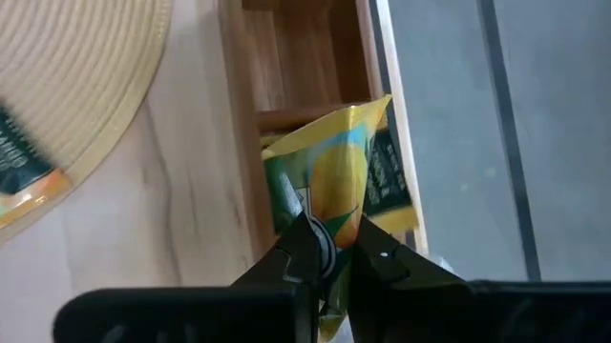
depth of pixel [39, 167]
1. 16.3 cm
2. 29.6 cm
1
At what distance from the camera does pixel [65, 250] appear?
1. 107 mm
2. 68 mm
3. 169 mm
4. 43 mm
3
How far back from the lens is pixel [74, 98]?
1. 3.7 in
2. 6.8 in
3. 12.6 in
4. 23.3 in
2
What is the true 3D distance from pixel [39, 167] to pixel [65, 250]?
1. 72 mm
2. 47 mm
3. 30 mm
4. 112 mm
2
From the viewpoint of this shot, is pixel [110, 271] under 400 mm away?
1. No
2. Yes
2
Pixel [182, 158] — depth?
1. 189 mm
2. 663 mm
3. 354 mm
1
